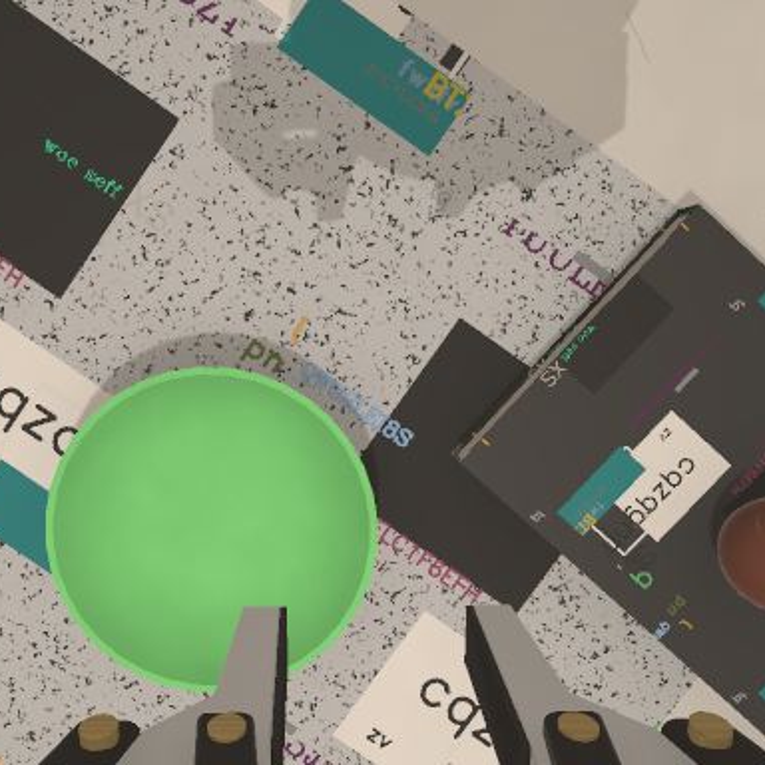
I need the approach-axis distance from the fingertips to the book.
A: 27 cm
B: 18 cm
C: 12 cm
B
I need the approach-axis distance from the fingertips to the bowl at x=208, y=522.
A: 5 cm
B: 3 cm
C: 19 cm
D: 10 cm
C
I need the approach-axis distance from the fingertips to the point at x=604, y=399.
A: 18 cm
B: 37 cm
A
I need the approach-axis distance from the fingertips to the ball.
A: 22 cm
B: 14 cm
B
I need the approach-axis distance from the fingertips to the point at x=315, y=586.
A: 8 cm
B: 17 cm
B
Which way is the book from the fingertips, left or right, and how far?
A: left: 13 cm
B: right: 13 cm
B
Sideways adjustment for the bowl?
A: left: 5 cm
B: right: 5 cm
A
For the next grasp on the ball, shift left or shift right?
A: right
B: left
A
